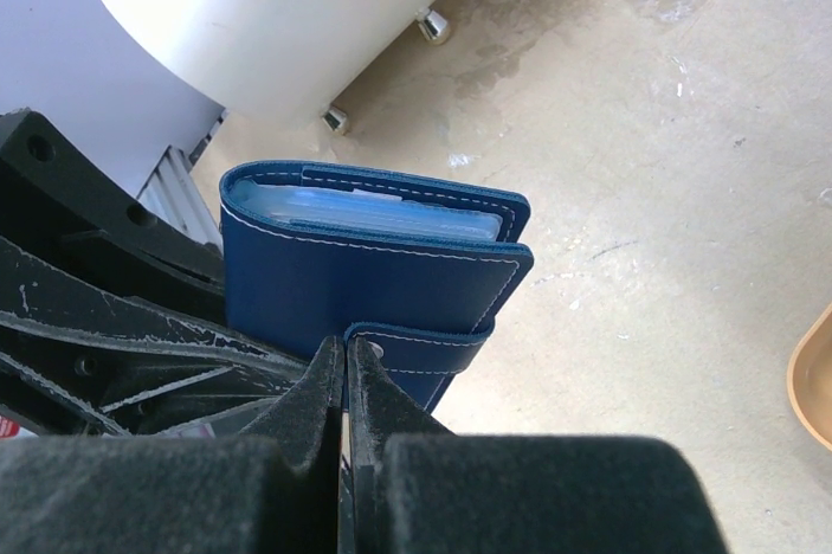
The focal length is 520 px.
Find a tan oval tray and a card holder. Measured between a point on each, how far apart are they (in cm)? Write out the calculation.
Tan oval tray: pixel (817, 358), depth ≈ 24.9 cm
Card holder: pixel (410, 290), depth ≈ 13.5 cm
Offset across the image ≈ 21.5 cm
Depth offset = 24.9 - 13.5 = 11.4 cm
Total distance = √(offset across the image² + depth offset²) = √(21.5² + 11.4²) = 24.3 cm
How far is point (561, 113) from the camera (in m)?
0.383
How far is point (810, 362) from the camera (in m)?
0.250
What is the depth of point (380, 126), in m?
0.493
